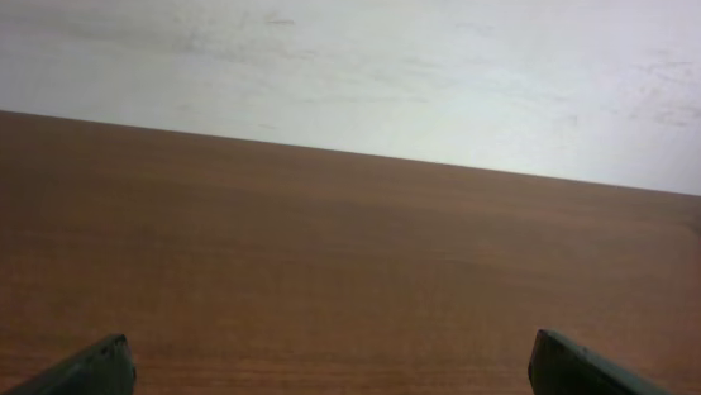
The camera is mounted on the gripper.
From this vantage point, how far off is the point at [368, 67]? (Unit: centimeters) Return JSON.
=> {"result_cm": 57.3}
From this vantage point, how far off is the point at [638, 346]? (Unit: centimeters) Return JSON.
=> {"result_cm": 36.2}
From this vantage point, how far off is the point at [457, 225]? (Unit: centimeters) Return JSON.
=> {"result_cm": 49.1}
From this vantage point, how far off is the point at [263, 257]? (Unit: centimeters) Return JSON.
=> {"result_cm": 38.0}
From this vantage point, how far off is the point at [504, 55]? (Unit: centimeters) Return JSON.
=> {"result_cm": 57.8}
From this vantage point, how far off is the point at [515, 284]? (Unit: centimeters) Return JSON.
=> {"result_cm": 41.1}
